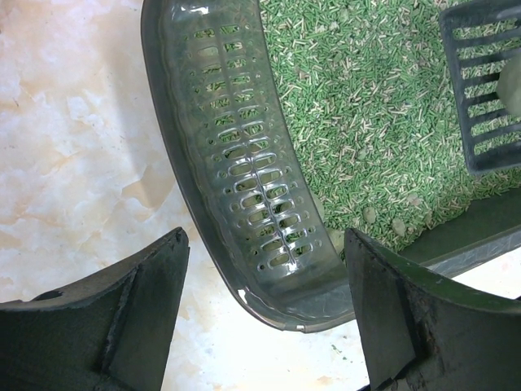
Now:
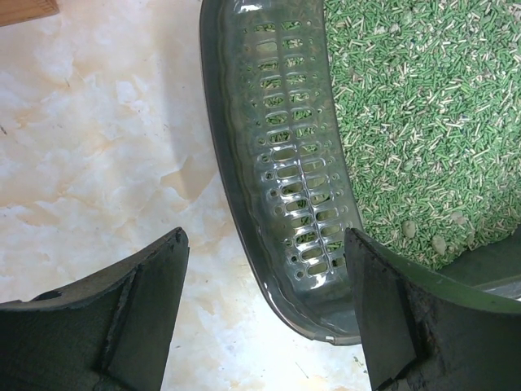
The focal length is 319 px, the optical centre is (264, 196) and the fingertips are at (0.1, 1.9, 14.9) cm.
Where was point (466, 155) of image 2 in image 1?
[414, 139]
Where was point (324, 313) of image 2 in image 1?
[289, 301]
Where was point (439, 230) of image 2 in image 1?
[397, 213]
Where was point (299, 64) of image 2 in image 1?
[243, 66]
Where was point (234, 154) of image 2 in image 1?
[187, 158]
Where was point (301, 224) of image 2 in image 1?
[259, 218]
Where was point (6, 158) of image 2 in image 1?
out of view
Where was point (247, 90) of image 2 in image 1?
[194, 94]
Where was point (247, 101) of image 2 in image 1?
[195, 105]
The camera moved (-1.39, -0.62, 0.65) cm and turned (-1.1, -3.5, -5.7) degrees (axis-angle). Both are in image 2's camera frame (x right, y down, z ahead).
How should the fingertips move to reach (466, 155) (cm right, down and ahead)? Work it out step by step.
Same point in image 1: (414, 139)
Lens distortion: small, but there's too little parallax to triangulate reliably
Depth by eye ≈ 24.2 cm
Right of the camera ≈ 15.5 cm
Down from the camera ≈ -3.1 cm
Offset = (right, down, depth) − fingertips = (15.5, -3.1, 24.2) − (0.1, 1.9, 14.9) = (15.4, -5.0, 9.3) cm
Between the fingers? no
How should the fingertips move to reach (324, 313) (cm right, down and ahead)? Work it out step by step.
Same point in image 1: (289, 301)
Lens distortion: small
With the camera's turn undone = (289, 301) rotated by (1.1, 3.5, 5.7) degrees = (298, 298)
Shift in x = 298 − 324 = -26 px
Pixels from centre = 298 − 264 = 34 px
Depth = (focal length × move right − pixels from centre × move ahead) ÷ shift = (319 × (-1.39) − 34 × 0.65) ÷ (-26) = (-443.41 − 22.1) ÷ (-26) = -465.51 ÷ (-26) = 17.9 cm
Right of the camera = (x − centre x) × depth ÷ focal length = (324 − 264) × 17.9 ÷ 319 = 3.4 cm
Down from the camera = (y − centre y) × depth ÷ focal length = (313 − 196) × 17.9 ÷ 319 = 6.6 cm
Offset = (right, down, depth) − fingertips = (3.4, 6.6, 17.9) − (0.1, 1.9, 14.9) = (3.3, 4.7, 3.0) cm
Between the fingers? no
